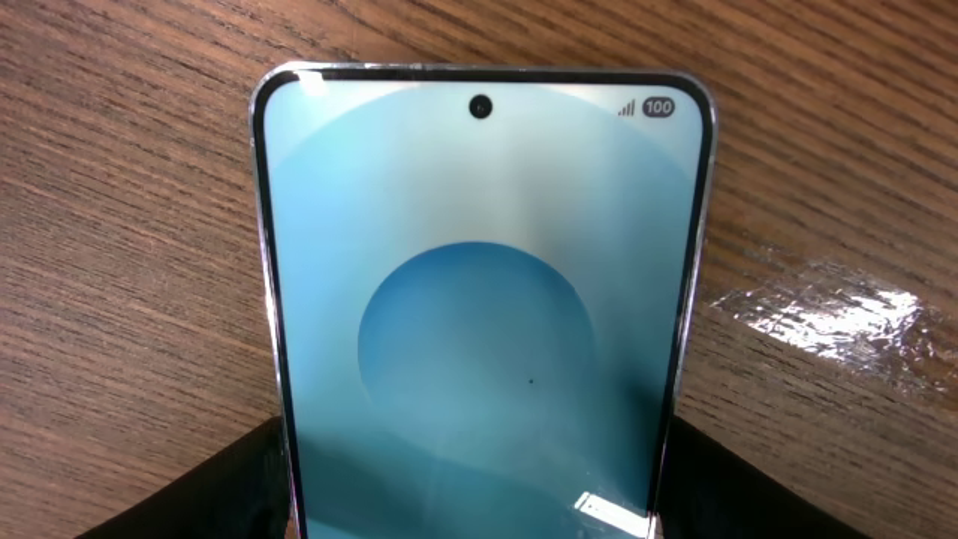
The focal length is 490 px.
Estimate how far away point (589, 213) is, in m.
0.074
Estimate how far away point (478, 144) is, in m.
0.071
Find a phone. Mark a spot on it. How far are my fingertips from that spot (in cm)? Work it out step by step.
Where the fingertips would meet: pixel (475, 443), depth ~ 9.5 cm
Phone: pixel (484, 193), depth ~ 7.3 cm
Ahead = object depth - fingertip depth = 7.3 - 9.5 = -2.2 cm
Right of the fingertips ~ 0.2 cm
Down from the fingertips ~ -4.5 cm
Distance = sqrt(ahead**2 + right**2 + down**2) = sqrt((-2.2)**2 + 0.2**2 + (-4.5)**2) = 5.0 cm
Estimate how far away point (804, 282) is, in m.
0.089
